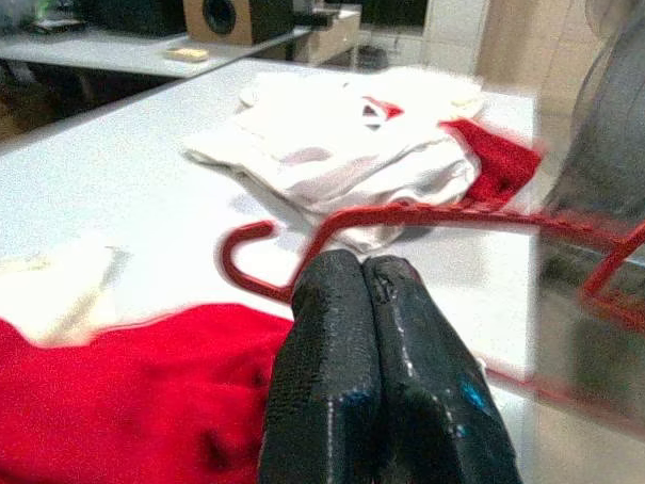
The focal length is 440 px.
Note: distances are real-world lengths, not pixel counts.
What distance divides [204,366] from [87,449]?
6.9 cm

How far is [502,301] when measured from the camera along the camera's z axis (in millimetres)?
358

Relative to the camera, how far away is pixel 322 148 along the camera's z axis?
1.416 feet

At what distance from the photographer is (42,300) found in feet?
1.132

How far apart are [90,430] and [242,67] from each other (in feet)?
2.790

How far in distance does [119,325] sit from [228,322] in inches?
3.05

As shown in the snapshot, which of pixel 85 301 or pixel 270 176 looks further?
pixel 270 176

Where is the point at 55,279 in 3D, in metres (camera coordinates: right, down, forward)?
(-0.225, 0.032, 0.366)

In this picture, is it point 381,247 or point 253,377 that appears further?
point 381,247

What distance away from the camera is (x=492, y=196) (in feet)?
1.543

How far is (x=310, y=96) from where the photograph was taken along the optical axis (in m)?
0.554

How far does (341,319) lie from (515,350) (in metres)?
0.295

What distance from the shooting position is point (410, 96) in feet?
2.297

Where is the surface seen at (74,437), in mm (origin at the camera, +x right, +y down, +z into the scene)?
(-107, 84, 186)

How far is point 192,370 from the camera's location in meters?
0.239

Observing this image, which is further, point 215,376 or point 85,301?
point 85,301

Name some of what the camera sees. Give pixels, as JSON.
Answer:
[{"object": "hanger", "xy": [404, 212]}]

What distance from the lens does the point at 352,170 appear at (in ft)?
1.331
